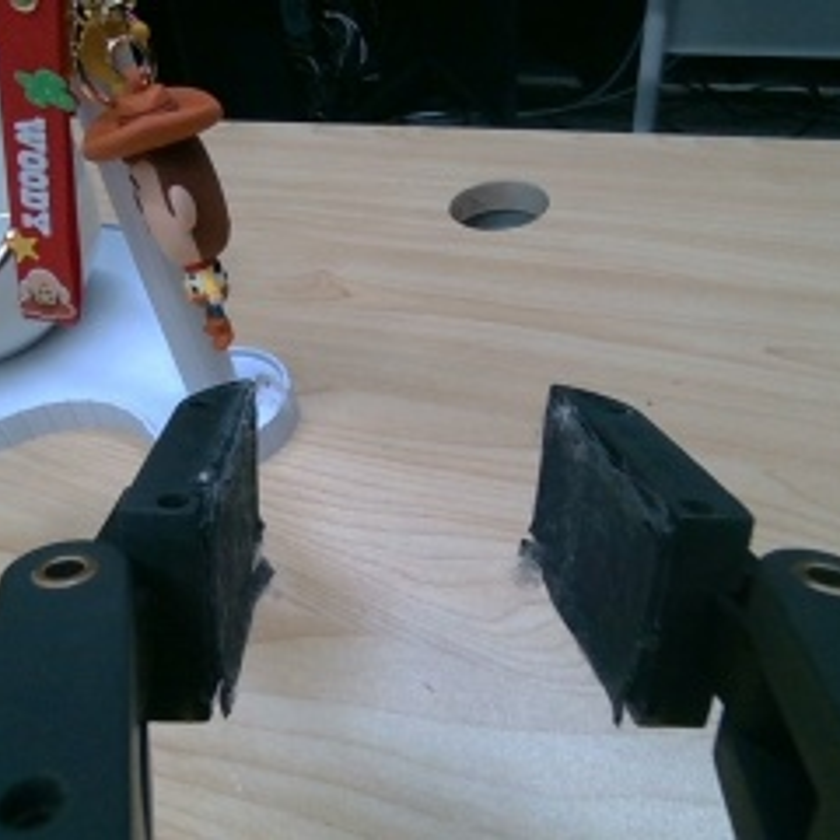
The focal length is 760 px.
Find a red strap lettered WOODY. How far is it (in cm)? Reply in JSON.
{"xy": [47, 253], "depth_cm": 22.0}
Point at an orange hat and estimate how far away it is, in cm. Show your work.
Pixel: (155, 113)
Edge pixels: (85, 139), (211, 97)
Size in the image = √((211 - 85)² + (139 - 97)²) = 133 px
Physical size ≈ 3.2 cm
Depth = focal length × physical size / size in the image = 760 × 3.2 / 133 = 18.3 cm
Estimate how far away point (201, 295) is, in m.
0.212
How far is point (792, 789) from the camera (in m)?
0.065
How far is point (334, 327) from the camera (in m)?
0.335
